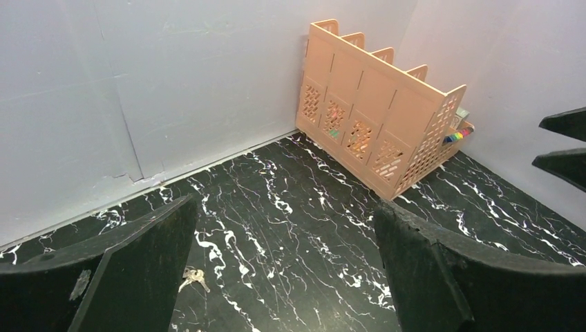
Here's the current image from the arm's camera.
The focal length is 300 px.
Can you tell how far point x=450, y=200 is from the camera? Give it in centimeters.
68.9 cm from the camera.
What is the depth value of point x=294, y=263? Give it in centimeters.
Roughly 53.5 cm from the viewpoint.
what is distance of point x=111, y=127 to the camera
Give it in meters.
About 0.521 m from the camera.
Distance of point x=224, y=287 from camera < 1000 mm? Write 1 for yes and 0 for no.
1
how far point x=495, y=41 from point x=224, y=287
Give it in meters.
It comes to 0.805 m.
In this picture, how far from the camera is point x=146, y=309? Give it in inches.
3.9 in from the camera.
